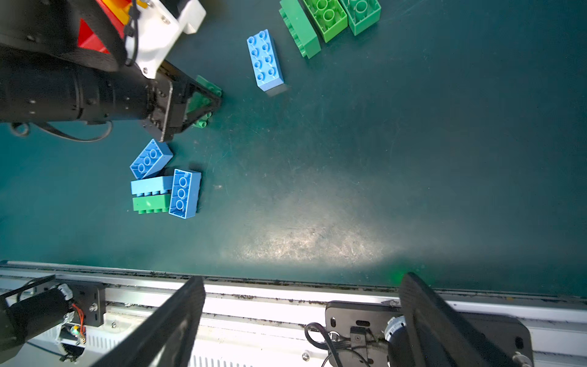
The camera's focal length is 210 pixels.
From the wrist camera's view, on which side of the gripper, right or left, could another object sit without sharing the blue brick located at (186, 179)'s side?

right

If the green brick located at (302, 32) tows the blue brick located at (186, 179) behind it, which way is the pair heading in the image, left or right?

right

